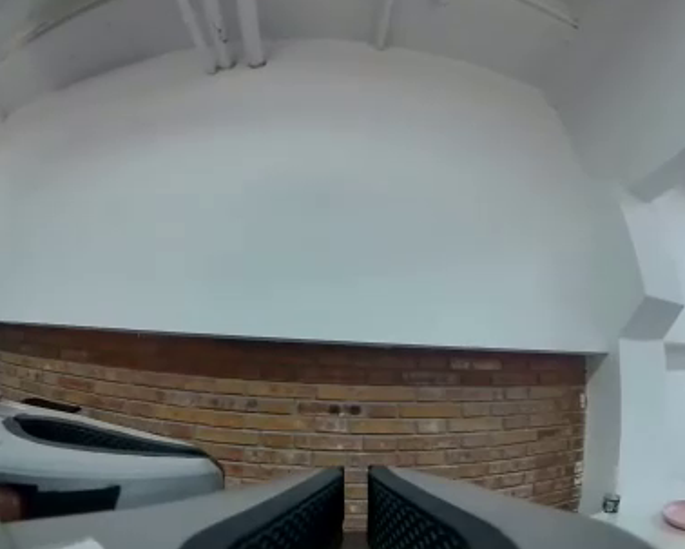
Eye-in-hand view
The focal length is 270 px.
3D distance between the spot at x=131, y=401 and the spot at x=428, y=122 - 1696 millimetres.
d(the spot at x=272, y=493, the spot at x=453, y=254) - 978 millimetres.
depth gap the spot at x=428, y=122 vs the spot at x=131, y=401 - 333 millimetres.
the spot at x=555, y=288 distance from the spot at x=142, y=200 - 1671 millimetres.
farther of the spot at x=272, y=493 and the spot at x=453, y=254 - The spot at x=453, y=254.
the spot at x=125, y=205 distance from lens - 974 millimetres.
